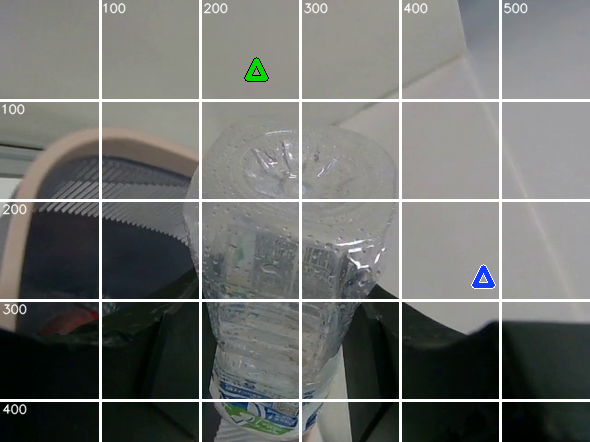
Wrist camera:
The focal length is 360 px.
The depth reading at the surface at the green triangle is forty-nine centimetres.
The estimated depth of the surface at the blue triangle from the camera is sixty-five centimetres.
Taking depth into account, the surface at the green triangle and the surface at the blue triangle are fifty-two centimetres apart.
